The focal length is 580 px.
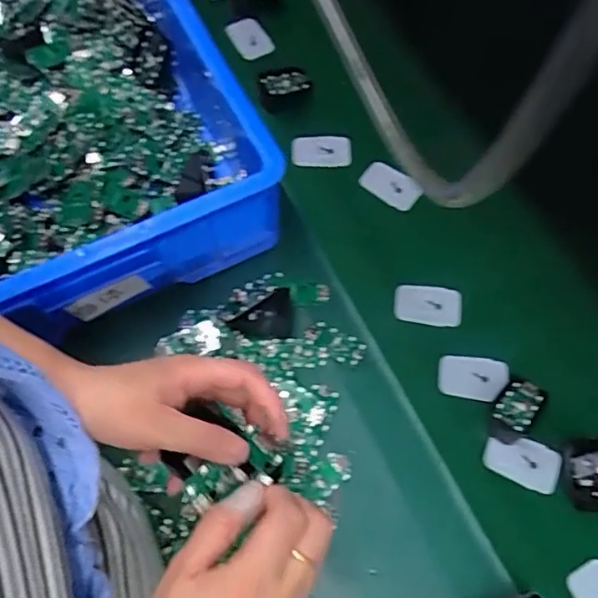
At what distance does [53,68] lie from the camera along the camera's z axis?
0.721 m

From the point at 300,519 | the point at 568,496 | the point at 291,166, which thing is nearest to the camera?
the point at 300,519

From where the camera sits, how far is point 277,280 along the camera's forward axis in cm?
64.1

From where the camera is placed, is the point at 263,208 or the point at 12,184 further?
the point at 12,184

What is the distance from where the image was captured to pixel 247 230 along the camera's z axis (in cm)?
59.7

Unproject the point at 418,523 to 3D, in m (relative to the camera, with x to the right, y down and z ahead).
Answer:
(0.114, 0.214, 0.550)

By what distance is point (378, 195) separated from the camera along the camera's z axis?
70.9 cm

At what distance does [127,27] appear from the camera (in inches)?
28.33

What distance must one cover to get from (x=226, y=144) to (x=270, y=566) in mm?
516

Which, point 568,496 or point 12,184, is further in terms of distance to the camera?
point 12,184

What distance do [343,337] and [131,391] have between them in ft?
1.054

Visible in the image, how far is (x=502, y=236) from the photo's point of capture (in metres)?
0.740

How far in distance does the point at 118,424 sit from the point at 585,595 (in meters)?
0.469

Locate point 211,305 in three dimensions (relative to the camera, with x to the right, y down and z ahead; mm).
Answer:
(-94, 7, 623)

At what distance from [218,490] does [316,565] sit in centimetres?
7.1

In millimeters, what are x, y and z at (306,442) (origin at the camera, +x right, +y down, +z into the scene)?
(7, 141, 566)

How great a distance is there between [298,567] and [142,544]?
180 millimetres

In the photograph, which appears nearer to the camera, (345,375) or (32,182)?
(345,375)

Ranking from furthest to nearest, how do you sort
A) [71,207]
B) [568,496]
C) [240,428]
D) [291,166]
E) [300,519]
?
[291,166]
[71,207]
[568,496]
[240,428]
[300,519]

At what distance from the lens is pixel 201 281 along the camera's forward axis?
2.072 ft

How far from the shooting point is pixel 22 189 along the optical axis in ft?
2.151

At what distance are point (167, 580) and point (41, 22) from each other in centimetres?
73.9

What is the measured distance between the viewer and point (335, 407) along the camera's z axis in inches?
23.05
